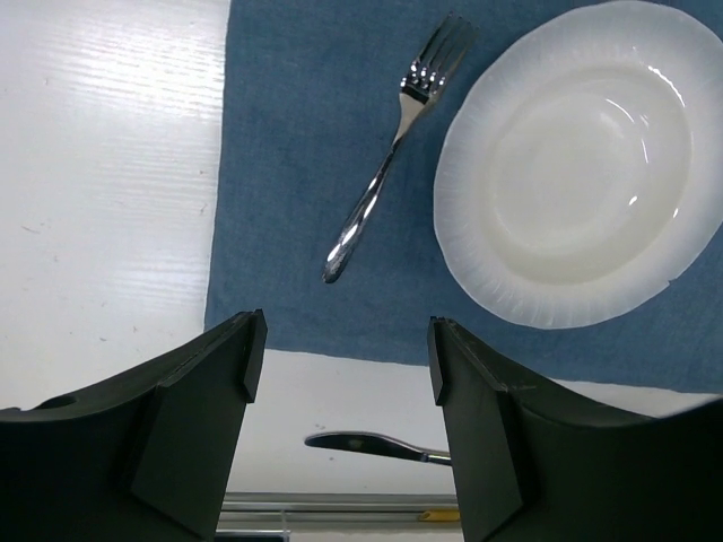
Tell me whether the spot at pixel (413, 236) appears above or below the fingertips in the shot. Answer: Above.
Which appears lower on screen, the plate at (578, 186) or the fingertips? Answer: The fingertips.
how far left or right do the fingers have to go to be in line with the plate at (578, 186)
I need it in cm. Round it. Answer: 16 cm right.
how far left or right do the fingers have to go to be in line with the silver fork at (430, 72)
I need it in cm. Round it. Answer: 5 cm right.
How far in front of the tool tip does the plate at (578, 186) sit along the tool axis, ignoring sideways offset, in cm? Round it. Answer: 17 cm.
